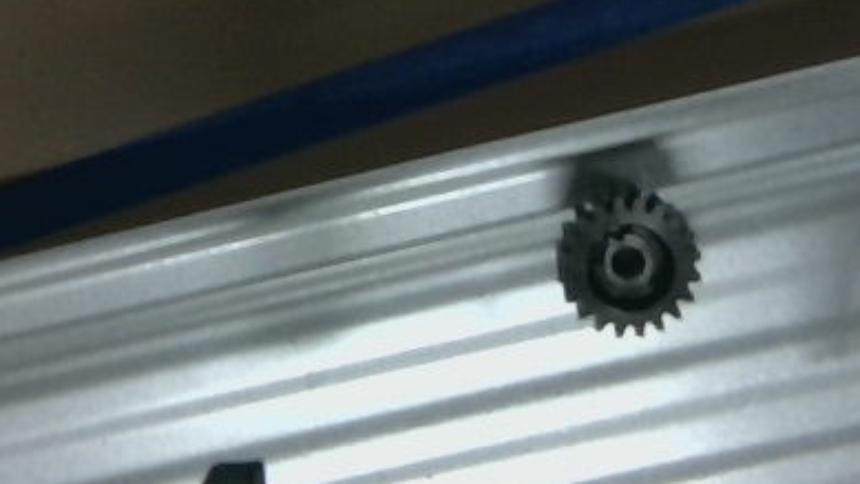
<question>Edge to edge, how wide is the small black gear? Reply in plain English.</question>
<answer>roughly 2.1 cm</answer>
<question>distance from camera to the small black gear? Reply in plain English.</question>
<answer>I'd estimate 15.7 cm.</answer>
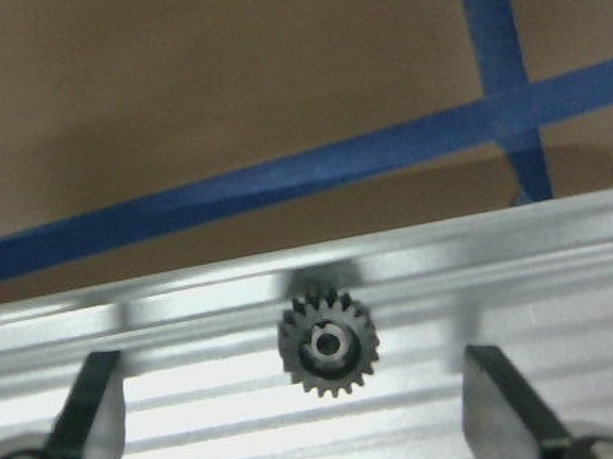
<question>distance from camera to the small black gear? Reply in plain English.</question>
<answer>I'd estimate 14.6 cm.</answer>
